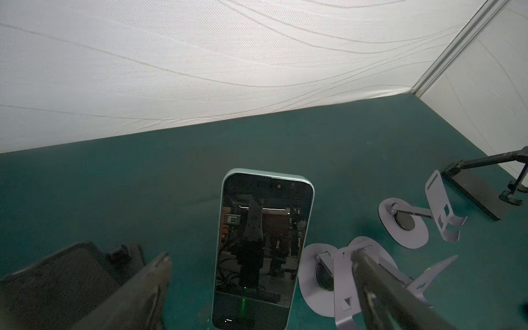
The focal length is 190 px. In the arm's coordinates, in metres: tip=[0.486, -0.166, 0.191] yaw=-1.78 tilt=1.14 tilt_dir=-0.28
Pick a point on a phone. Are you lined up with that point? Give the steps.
Phone: at (263, 242)
Where the gripper would land if lowered vertically: (244, 286)
Offset right in the picture ≈ 0.011 m
Offset up in the picture ≈ 0.025 m
Picture right, in the arm's axes = (cos(yaw), sin(yaw)) = (cos(-1.78), sin(-1.78)) = (-0.208, -0.978)
Picture up, in the arm's axes = (-sin(yaw), cos(yaw)) = (0.978, -0.208)
Move = offset right · picture right + offset up · picture up = 0.011 · (-0.208, -0.978) + 0.025 · (0.978, -0.208) = (0.022, -0.016) m
New position = tip + move = (0.486, -0.166) + (0.022, -0.016) = (0.508, -0.182) m
Distance to move = √(0.022² + (-0.016)²) = 0.027 m
Lined up (within 0.02 m)? 0.027 ≥ 0.02, so no
